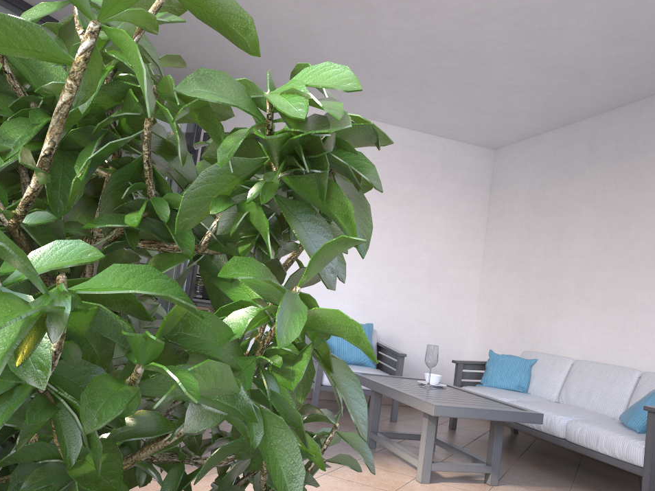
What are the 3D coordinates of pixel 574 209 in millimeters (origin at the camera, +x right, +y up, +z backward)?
(2218, 327, -5455)

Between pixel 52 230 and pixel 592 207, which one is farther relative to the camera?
pixel 592 207

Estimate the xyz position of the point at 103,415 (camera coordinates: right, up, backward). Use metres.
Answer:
(-0.07, -0.06, -0.20)

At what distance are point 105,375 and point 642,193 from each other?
5217 millimetres

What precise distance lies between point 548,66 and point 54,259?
4.85 meters

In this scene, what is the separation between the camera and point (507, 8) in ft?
12.5

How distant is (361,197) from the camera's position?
1.07 ft

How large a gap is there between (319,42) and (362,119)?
15.1 ft

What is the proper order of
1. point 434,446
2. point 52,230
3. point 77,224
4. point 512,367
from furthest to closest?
point 512,367 → point 434,446 → point 77,224 → point 52,230

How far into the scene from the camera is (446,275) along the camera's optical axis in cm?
655

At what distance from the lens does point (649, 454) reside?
3.37m

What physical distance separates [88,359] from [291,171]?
0.43 feet

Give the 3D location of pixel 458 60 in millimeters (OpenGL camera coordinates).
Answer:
(1005, 1411, -4653)

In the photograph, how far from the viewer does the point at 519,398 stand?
4.80 meters

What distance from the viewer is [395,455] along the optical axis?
4.02m

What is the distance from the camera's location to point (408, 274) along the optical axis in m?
6.40

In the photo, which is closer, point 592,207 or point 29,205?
point 29,205

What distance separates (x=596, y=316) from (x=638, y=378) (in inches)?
31.4

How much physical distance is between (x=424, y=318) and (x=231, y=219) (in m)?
6.25

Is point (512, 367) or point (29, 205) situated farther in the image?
point (512, 367)

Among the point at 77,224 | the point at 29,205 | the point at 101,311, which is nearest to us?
the point at 101,311

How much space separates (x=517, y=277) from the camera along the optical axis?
6081 mm

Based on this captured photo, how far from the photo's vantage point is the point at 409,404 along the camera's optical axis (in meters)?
3.48
